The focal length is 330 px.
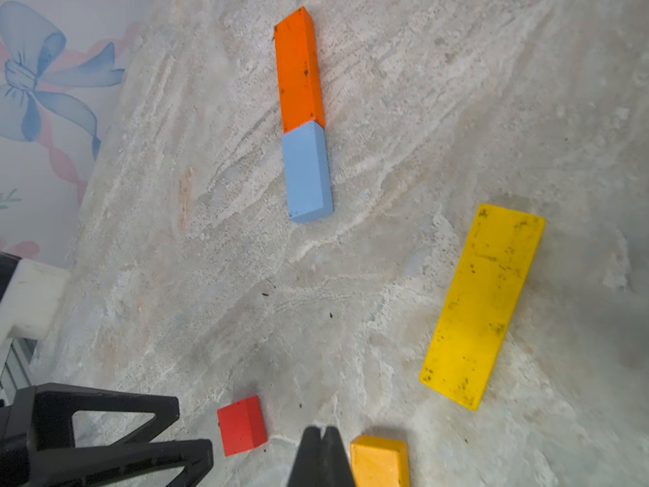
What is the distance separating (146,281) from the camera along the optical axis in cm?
33.0

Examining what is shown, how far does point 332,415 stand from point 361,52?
22.8 cm

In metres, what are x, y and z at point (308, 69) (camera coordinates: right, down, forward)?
(-0.012, -0.115, 0.240)

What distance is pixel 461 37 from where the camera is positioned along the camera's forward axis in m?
0.200

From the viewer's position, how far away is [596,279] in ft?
0.491

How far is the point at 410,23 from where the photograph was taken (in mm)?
220

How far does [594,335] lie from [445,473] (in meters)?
0.096

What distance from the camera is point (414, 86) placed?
0.693 ft

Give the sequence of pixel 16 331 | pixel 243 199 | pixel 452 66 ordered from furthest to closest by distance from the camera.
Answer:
1. pixel 243 199
2. pixel 452 66
3. pixel 16 331

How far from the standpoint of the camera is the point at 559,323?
15.4 cm

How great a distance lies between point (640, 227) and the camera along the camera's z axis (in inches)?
5.71

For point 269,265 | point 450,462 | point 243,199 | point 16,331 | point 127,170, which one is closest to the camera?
point 16,331

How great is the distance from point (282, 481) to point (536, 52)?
0.926ft

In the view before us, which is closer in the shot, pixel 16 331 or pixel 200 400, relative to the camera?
pixel 16 331

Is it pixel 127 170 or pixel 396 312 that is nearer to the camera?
pixel 396 312

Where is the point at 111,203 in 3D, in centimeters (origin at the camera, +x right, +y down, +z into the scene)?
(-24.7, -4.2, 38.7)

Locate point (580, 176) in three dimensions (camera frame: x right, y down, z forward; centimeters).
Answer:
(12.2, -3.0, 15.9)

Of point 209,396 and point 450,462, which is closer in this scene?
point 450,462

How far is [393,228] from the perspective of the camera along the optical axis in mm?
204

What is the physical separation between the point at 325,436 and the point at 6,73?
20.86 inches

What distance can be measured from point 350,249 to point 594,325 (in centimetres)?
12.9

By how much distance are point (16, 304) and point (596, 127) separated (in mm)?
272

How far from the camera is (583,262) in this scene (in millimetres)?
153
